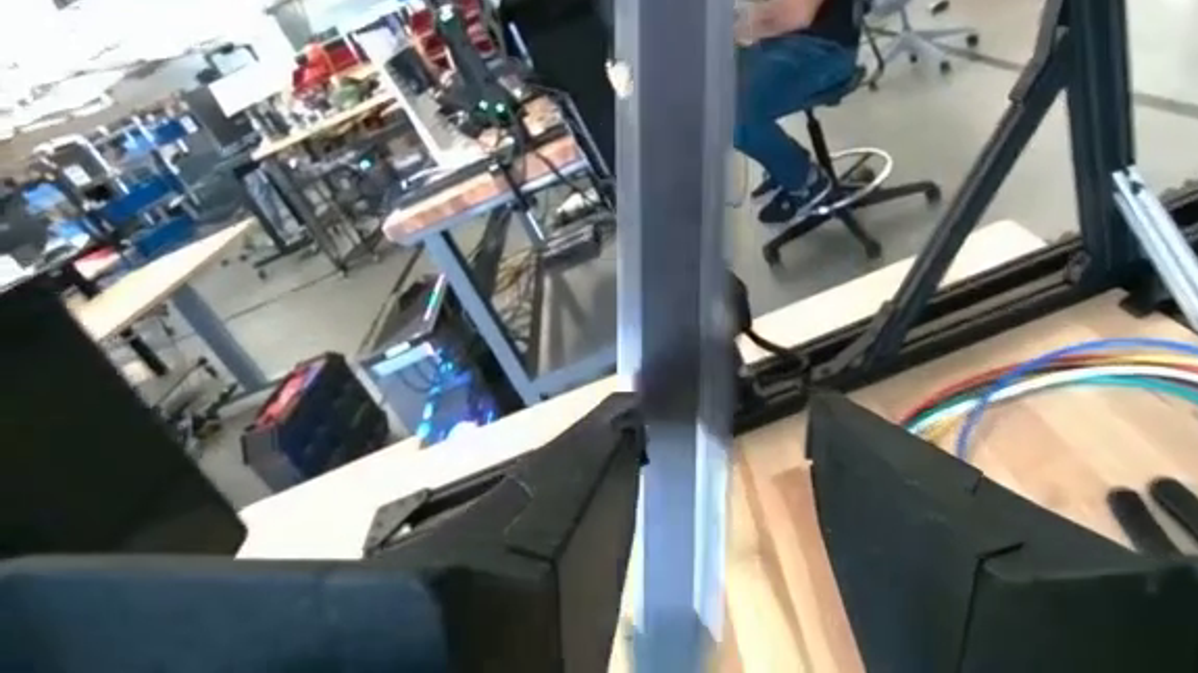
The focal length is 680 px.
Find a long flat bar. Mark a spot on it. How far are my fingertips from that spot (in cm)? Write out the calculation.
Where the fingertips would meet: at (733, 423), depth ≈ 11.0 cm
Long flat bar: at (678, 301), depth ≈ 10.5 cm
Forward = object depth − fingertip depth = 10.5 − 11.0 = -0.5 cm
Right of the fingertips ≈ -0.9 cm
Down from the fingertips ≈ -2.0 cm
Distance = √(forward² + right² + down²) = √((-0.5)² + (-0.9)² + (-2.0)²) = 2.2 cm
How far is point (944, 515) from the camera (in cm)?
6.6
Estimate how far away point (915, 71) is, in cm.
375.1
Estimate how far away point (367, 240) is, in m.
5.023
